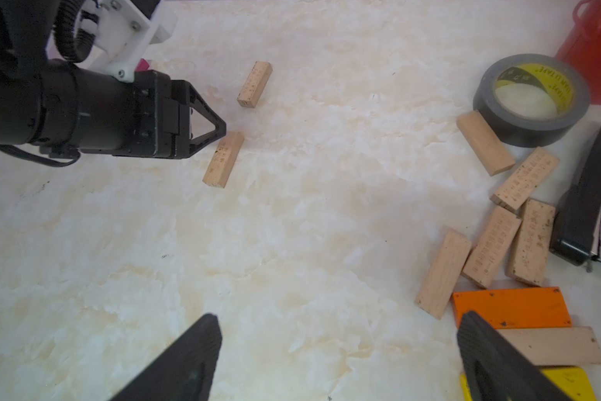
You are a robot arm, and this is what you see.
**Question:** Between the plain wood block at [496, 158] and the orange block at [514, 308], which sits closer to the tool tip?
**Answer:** orange block

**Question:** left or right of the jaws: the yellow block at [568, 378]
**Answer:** right

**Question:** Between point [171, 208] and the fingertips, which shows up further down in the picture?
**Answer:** the fingertips

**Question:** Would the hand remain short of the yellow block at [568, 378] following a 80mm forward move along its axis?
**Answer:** no

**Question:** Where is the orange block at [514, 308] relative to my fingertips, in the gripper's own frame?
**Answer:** right: 155mm, down: 107mm and forward: 94mm

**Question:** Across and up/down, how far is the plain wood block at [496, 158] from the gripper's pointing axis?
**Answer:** right: 177mm and down: 21mm

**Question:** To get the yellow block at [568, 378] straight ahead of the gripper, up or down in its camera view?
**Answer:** down

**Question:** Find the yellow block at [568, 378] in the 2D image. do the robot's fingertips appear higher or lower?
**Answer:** higher

